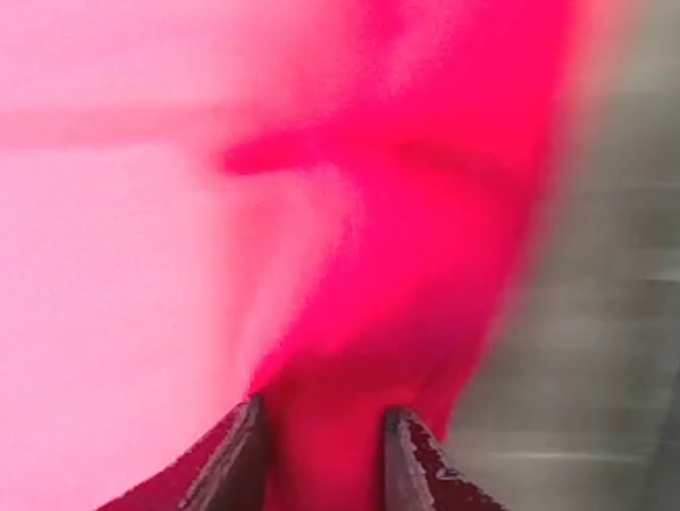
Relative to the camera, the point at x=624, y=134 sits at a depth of 13.8 centimetres.
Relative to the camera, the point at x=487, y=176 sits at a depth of 13.9 centimetres.
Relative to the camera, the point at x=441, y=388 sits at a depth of 14.4 centimetres.
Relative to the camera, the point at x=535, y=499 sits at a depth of 14.8 centimetres.
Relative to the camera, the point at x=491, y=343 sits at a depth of 14.8 centimetres.
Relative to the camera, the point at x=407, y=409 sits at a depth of 14.0 centimetres.
